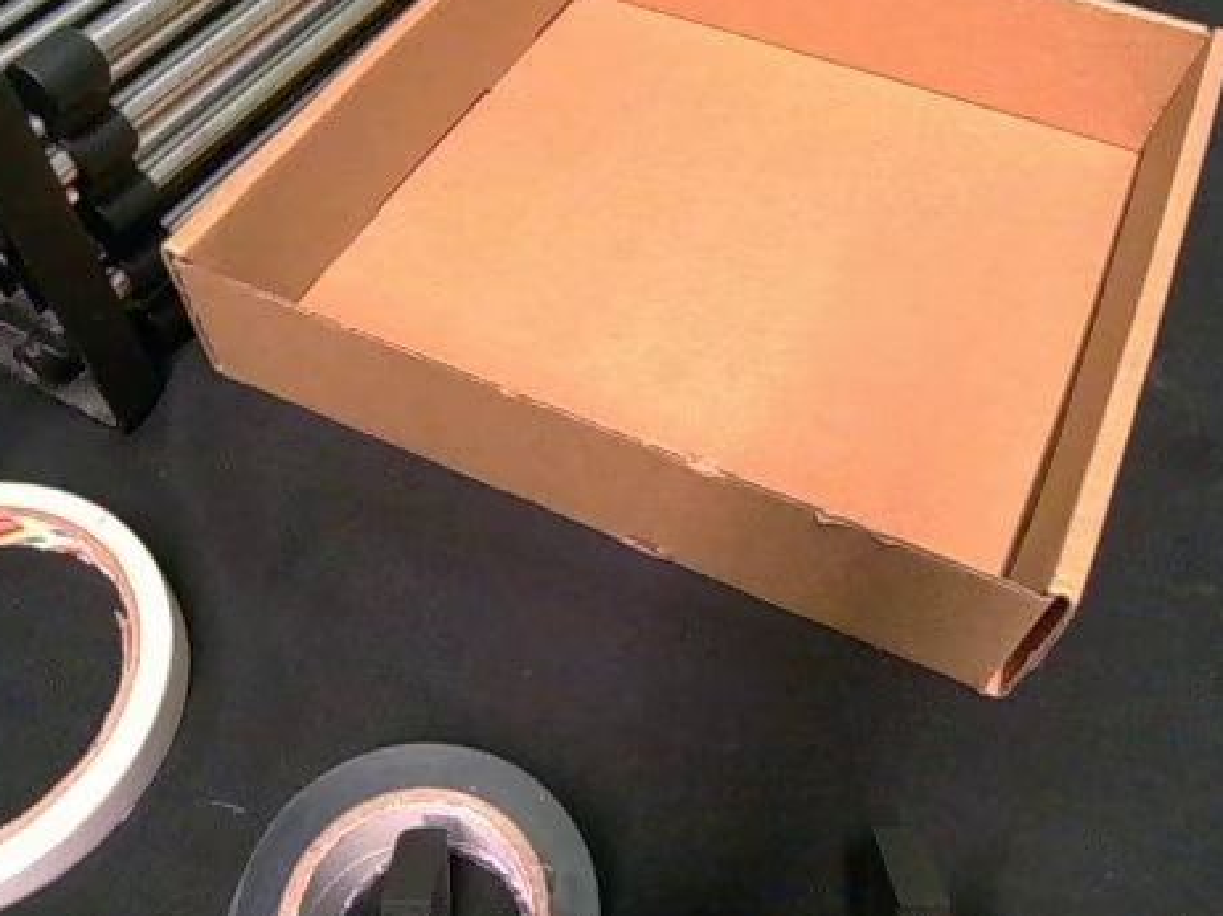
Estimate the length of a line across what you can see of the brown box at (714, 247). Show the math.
True size ~ 20.2 cm
Opposite edges: (289, 122), (1144, 374)
Apparent size = sqrt((1144 - 289)**2 + (374 - 122)**2) = 891 px
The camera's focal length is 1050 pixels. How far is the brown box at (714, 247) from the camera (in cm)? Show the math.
Distance from the camera = focal length * true size / apparent size = 1050 * 20.2 / 891 = 23.8 cm
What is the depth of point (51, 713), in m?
0.206
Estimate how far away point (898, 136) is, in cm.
31.0
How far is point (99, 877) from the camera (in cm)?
18.8
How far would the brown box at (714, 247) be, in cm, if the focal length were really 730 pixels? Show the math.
Distance from the camera = focal length * true size / apparent size = 730 * 20.2 / 891 = 16.5 cm
